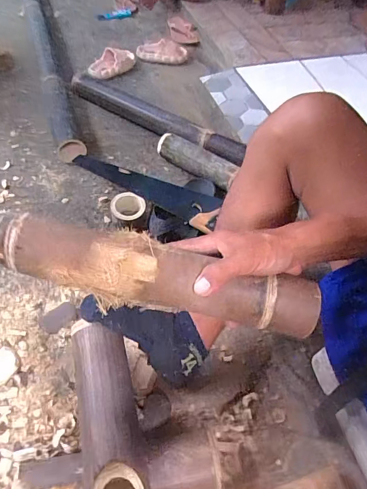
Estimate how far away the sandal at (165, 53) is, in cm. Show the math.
Edges: (136, 49), (188, 54)
Actual span ≈ 18.7 cm
Apparent span = √((188 − 136)² + (54 − 49)²) = 52 px
Focal length ≈ 370 px
Depth = focal length × actual span / apparent span = 370 × 18.7 / 52 = 133.1 cm
